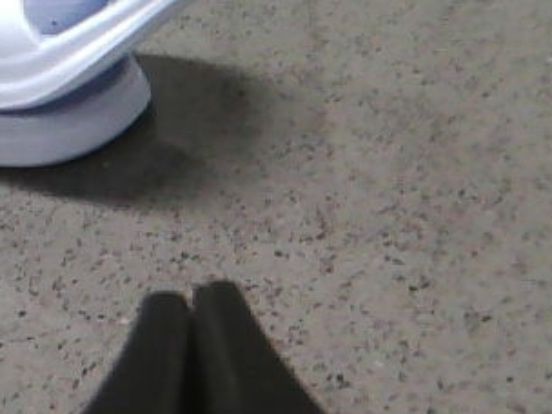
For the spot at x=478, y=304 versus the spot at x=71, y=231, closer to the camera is the spot at x=478, y=304.
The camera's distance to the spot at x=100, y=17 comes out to 27.3 cm.
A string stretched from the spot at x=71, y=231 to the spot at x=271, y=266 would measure 7.6 cm.
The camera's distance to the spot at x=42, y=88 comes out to 28.0 cm.
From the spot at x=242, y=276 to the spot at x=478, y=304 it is 7.2 cm.
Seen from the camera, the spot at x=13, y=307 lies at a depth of 29.2 cm.
